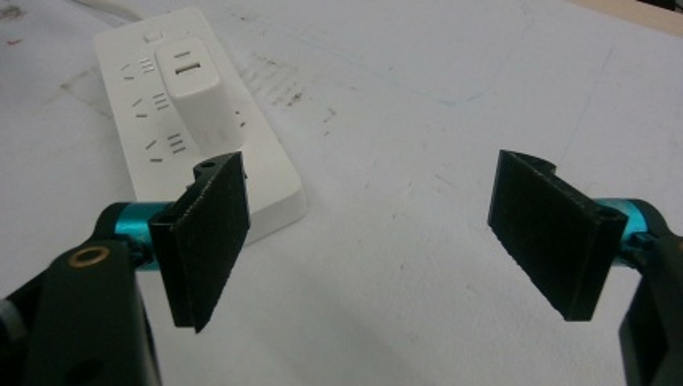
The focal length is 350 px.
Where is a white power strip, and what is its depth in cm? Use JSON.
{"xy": [171, 135], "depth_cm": 21.9}
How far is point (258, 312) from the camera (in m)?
0.190
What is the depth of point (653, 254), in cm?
6.8
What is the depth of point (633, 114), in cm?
26.3
